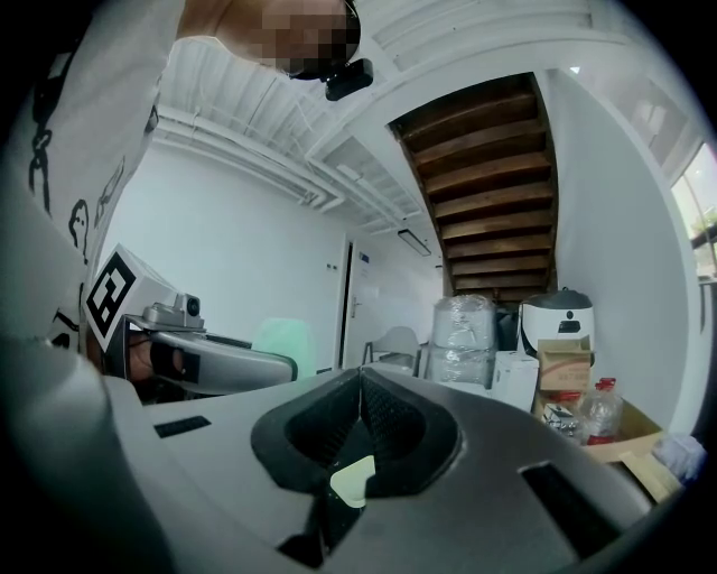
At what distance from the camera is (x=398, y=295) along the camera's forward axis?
137.27 inches

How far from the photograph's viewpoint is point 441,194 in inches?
59.43

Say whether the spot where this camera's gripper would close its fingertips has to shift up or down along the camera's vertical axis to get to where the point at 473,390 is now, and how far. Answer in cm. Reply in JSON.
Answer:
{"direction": "down", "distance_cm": 61.1}

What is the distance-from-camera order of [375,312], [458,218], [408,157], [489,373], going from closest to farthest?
[489,373], [408,157], [458,218], [375,312]

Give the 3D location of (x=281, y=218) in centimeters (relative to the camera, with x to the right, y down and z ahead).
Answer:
(-93.8, -84.0, 187.6)

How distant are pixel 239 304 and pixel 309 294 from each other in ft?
2.816

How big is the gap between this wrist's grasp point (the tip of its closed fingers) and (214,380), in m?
0.086

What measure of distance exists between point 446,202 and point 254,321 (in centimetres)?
241.3

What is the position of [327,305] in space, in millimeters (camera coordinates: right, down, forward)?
(-437, 259, 2340)

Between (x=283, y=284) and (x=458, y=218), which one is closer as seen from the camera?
(x=458, y=218)

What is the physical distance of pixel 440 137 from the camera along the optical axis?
1114mm

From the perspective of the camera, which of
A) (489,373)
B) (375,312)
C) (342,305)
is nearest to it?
(489,373)

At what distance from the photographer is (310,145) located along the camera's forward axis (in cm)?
148.1

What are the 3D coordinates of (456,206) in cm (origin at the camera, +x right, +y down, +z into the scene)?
(99.8, -82.1, 150.1)

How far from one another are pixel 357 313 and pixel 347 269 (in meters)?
0.709

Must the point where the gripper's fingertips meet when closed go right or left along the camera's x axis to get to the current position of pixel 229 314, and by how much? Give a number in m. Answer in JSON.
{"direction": "left", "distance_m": 1.305}

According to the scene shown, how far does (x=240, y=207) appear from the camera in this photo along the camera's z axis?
1.521 metres

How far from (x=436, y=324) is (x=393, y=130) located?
69.65 inches

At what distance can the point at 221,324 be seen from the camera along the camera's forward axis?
4.590ft

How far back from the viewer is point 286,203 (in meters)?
1.908

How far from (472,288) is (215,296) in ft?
10.069

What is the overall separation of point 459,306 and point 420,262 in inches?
129.02

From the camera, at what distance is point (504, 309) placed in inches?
63.36

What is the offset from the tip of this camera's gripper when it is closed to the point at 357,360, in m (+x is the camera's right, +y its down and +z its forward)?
(-0.009, 1.160, 2.564)

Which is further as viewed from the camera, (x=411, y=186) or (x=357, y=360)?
(x=357, y=360)

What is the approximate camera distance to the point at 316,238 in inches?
87.94
